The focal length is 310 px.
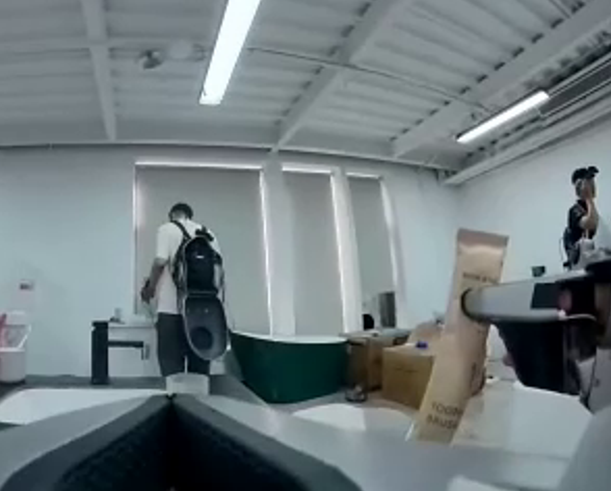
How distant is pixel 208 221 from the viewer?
337.1 cm

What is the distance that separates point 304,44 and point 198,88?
3.319ft

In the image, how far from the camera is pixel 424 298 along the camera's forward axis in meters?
4.651

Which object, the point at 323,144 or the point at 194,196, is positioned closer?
the point at 194,196

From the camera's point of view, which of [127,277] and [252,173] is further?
[252,173]

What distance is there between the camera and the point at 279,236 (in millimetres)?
3676

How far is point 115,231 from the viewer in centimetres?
278.1

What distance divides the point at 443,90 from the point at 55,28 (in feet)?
11.964

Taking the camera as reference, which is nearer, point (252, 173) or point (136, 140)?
point (136, 140)

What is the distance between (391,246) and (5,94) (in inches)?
193.19

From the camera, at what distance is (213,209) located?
3.419m

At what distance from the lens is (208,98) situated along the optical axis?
2.226 m

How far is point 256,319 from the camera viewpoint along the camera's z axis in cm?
346.1

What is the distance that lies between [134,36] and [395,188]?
391.5cm

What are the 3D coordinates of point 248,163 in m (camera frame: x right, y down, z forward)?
(-0.646, -0.991, 3.696)

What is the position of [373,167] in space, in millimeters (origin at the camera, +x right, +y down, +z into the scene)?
(981, -1087, 4636)

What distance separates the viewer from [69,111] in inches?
90.12

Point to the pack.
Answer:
(454, 342)
